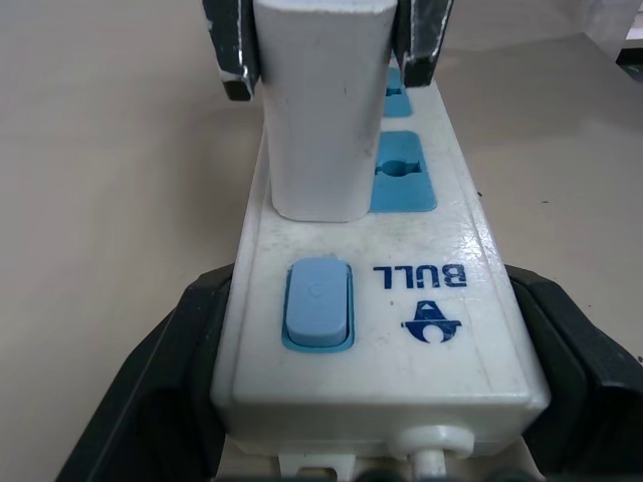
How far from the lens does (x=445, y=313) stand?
7.3cm

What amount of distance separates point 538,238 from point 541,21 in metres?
0.171

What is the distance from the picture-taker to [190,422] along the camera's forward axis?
63 millimetres

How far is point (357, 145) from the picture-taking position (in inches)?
3.00

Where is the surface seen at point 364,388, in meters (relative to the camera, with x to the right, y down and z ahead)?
(0.007, 0.024, 0.065)

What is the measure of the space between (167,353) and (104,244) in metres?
0.086

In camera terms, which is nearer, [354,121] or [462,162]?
[354,121]

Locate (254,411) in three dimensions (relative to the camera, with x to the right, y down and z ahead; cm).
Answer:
(-1.1, 2.8, 6.6)

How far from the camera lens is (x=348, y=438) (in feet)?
0.243

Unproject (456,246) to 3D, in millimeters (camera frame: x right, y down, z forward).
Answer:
(29, 1, 85)

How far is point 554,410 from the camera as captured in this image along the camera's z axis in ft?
0.216

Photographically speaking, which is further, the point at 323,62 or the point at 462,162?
the point at 462,162

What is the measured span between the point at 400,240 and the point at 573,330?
0.036 m

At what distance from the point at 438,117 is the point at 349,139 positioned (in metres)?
0.057

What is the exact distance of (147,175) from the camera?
155mm

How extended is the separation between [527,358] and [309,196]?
0.051 m

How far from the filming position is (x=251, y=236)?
8.8 centimetres

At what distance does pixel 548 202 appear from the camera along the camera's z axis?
0.132m

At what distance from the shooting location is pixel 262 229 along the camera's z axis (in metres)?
0.089

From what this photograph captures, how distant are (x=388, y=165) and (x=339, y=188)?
0.027 meters

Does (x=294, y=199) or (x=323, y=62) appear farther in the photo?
(x=294, y=199)
